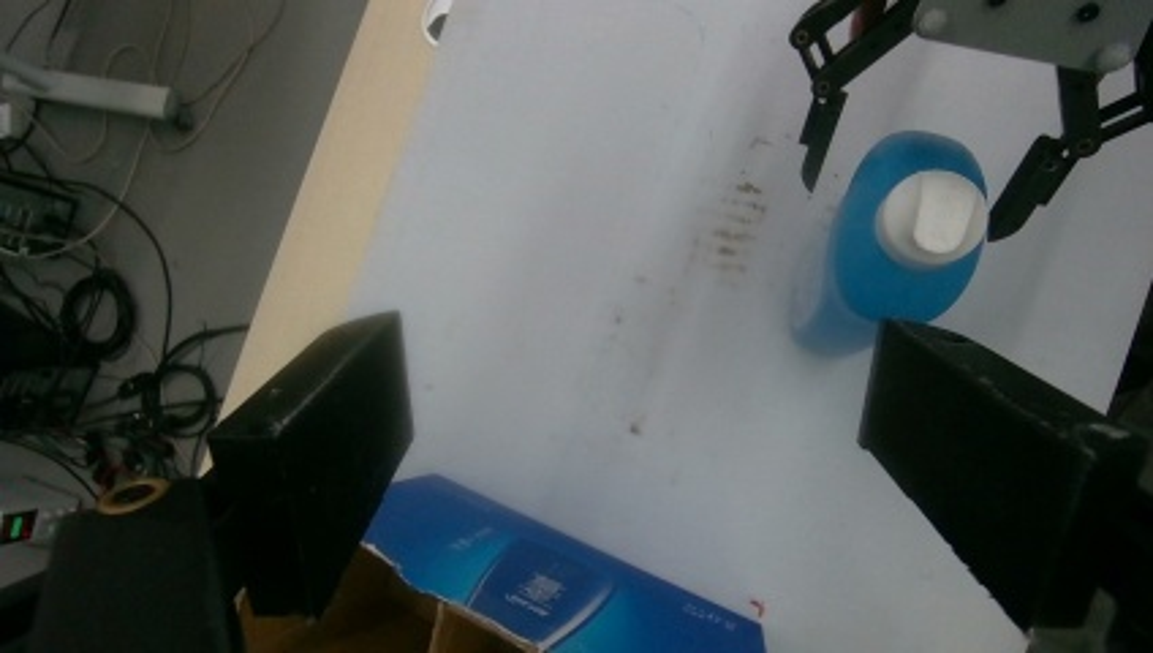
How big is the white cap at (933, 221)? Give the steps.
True size ≈ 3.1 cm
Edges: (911, 178), (952, 259)
Size in pixels = √((952 − 911)² + (259 − 178)²) = 91 px
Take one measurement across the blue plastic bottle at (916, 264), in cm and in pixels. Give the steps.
True size ≈ 5.3 cm
Edges: (836, 219), (961, 290)
Size in pixels = √((961 − 836)² + (290 − 219)²) = 144 px
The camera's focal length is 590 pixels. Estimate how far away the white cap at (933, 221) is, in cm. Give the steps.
Distance = focal length × true size / size in pixels = 590 × 3.1 / 91 = 20.1 cm
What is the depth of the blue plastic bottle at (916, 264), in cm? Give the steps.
Distance = focal length × true size / size in pixels = 590 × 5.3 / 144 = 21.7 cm
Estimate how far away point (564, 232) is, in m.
0.429
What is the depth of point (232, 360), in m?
1.300
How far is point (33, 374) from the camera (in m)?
1.346
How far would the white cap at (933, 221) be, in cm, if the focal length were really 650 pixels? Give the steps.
Distance = focal length × true size / size in pixels = 650 × 3.1 / 91 = 22.1 cm
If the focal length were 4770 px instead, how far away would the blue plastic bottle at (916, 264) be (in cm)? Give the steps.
Distance = focal length × true size / size in pixels = 4770 × 5.3 / 144 = 175.6 cm
